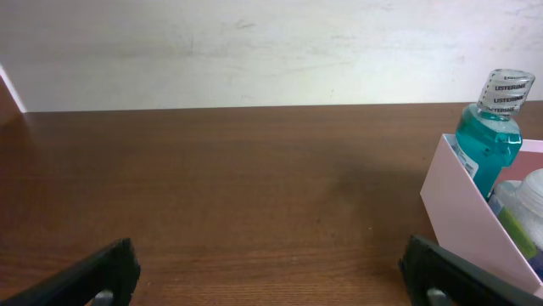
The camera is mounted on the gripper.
How far should I advance the hand so its fingertips are level with the box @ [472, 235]? Measure in inches.
=> 4.7
How far should I advance the hand so its fingertips are level with the small Listerine bottle? Measure in inches.
=> 6.3
Would the gripper have to move left or right to meet the box?
=> right
In which lateral direction, left or right, does the small Listerine bottle sit relative to the gripper?
=> right
